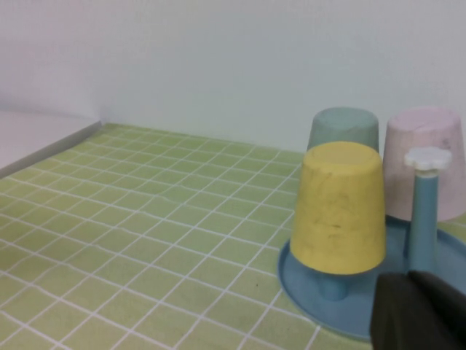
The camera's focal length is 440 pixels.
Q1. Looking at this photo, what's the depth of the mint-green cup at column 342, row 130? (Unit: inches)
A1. The distance between the lens and the mint-green cup at column 342, row 130 is 14.9 in.

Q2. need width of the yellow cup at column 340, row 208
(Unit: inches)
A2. The true width of the yellow cup at column 340, row 208 is 2.6 in.

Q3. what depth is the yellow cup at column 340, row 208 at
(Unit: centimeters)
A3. The depth of the yellow cup at column 340, row 208 is 32.5 cm.

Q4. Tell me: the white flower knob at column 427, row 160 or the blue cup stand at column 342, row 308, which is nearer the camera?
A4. Out of the white flower knob at column 427, row 160 and the blue cup stand at column 342, row 308, closest to the camera is the white flower knob.

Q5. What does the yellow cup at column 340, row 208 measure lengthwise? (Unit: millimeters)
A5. At full length, the yellow cup at column 340, row 208 measures close to 102 mm.

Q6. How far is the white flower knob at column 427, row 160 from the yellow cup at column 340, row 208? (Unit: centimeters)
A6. distance from the white flower knob at column 427, row 160 to the yellow cup at column 340, row 208 is roughly 6.8 cm

